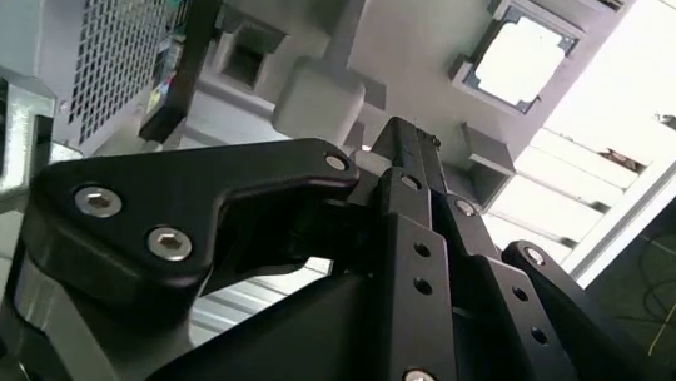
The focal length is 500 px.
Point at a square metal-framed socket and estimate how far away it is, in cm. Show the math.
Location: (521, 55)
Edges: (488, 102), (544, 8)
Size in the image = sqrt((544 - 488)^2 + (102 - 8)^2) = 109 px
Actual size: about 6.4 cm
Distance from the camera = focal length * actual size / size in the image = 500 * 6.4 / 109 = 29.4 cm
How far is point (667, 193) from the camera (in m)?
0.368
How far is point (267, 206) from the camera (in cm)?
10.0
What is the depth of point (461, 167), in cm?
35.8
